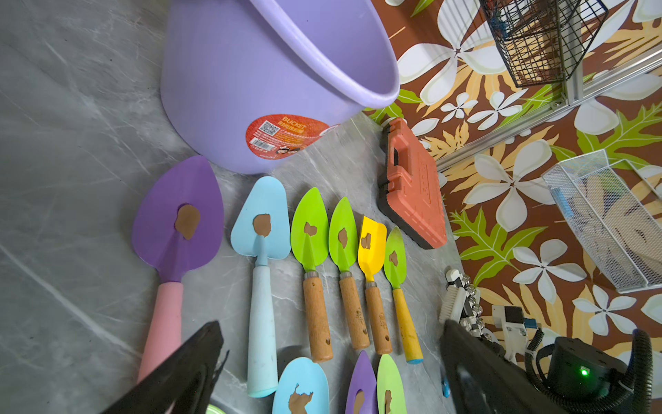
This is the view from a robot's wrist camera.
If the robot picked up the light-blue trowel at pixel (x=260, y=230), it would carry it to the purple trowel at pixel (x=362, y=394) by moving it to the right in the frame.
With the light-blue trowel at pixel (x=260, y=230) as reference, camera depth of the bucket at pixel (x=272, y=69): closer.
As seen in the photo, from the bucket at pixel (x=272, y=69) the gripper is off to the right.
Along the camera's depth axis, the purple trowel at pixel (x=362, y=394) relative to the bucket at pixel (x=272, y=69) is farther.
